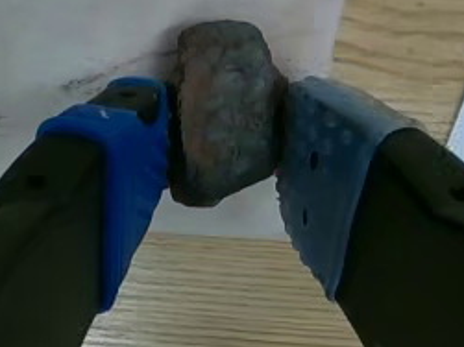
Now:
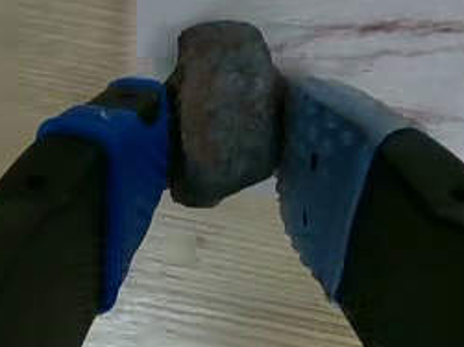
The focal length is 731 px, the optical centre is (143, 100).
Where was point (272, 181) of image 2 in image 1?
on the gripper
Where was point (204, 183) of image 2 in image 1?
on the gripper
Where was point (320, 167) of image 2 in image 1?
on the gripper
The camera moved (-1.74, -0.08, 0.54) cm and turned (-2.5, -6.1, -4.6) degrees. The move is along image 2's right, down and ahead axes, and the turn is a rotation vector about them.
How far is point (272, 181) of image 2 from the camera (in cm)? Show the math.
In image 1: it moves with the camera, so can't triangulate
Estimated depth ≈ 14.3 cm
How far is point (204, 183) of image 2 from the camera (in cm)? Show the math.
In image 1: it moves with the camera, so can't triangulate
Estimated depth ≈ 13.2 cm
